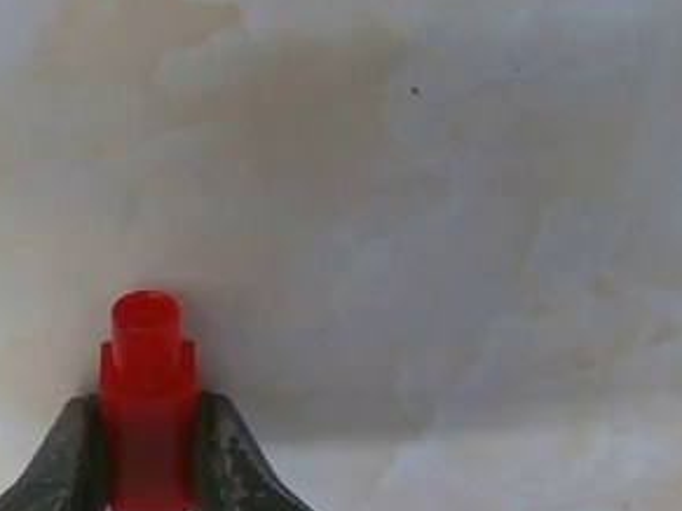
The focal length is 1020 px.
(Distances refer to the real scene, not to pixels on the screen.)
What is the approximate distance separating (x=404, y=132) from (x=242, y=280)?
2.9cm

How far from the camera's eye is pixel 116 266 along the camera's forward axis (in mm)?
133

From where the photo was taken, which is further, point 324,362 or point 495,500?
point 495,500

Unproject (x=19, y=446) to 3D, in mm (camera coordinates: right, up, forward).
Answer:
(-49, -29, 148)

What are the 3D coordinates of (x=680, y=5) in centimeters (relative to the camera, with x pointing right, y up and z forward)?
(3.9, 2.9, 12.6)

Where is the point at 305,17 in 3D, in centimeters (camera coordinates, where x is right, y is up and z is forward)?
(-0.4, 2.7, 11.8)

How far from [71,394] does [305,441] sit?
37 mm

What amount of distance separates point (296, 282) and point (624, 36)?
2.00 inches

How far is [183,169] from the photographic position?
0.414 feet

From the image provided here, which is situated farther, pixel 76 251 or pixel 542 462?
pixel 542 462

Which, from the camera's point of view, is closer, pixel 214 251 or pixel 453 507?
pixel 214 251

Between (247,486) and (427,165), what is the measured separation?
4.9cm

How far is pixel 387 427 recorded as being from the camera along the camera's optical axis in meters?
0.158

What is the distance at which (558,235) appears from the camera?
0.142 m

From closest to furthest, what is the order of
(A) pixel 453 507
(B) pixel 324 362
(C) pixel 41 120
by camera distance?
(C) pixel 41 120 → (B) pixel 324 362 → (A) pixel 453 507

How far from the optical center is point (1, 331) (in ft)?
0.444

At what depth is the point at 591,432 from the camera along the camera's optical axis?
0.542 feet

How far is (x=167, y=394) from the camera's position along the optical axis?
0.433 feet

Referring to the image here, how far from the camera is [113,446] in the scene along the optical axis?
134 millimetres

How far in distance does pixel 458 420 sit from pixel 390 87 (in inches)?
2.29

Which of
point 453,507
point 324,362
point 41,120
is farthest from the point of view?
point 453,507

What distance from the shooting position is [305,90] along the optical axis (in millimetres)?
123

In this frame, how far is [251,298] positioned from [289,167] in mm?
21
